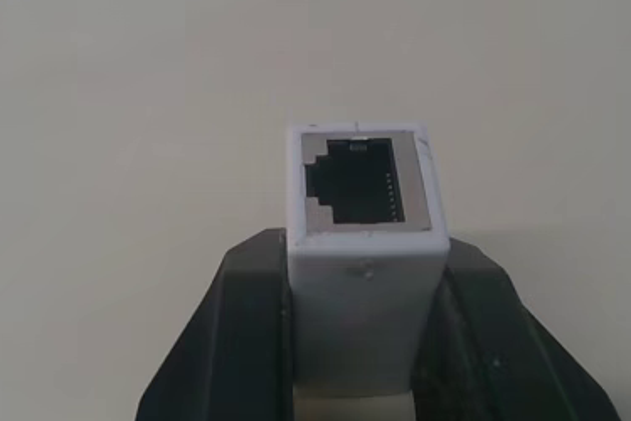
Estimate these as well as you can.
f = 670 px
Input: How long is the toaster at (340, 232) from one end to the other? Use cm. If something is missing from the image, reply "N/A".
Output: N/A
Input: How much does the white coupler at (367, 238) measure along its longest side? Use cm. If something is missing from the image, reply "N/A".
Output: 3.6
